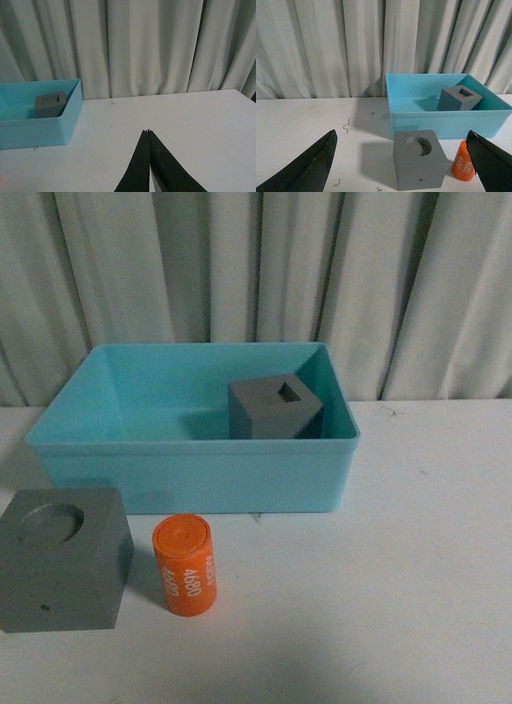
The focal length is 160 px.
Looking at this photo, what's the depth of the surface at [108, 37]? Tell me briefly.
=> Roughly 53.3 cm from the viewpoint.
Looking at this photo, what's the depth of the surface at [88, 71]? Tell me briefly.
=> Roughly 58.1 cm from the viewpoint.
Looking at this photo, what's the depth of the surface at [143, 82]? Tell me briefly.
=> Roughly 64.5 cm from the viewpoint.
Looking at this photo, what's the depth of the surface at [192, 79]? Tell me briefly.
=> Roughly 64.9 cm from the viewpoint.
Looking at this photo, what's the depth of the surface at [5, 44]? Tell me briefly.
=> Roughly 50.3 cm from the viewpoint.
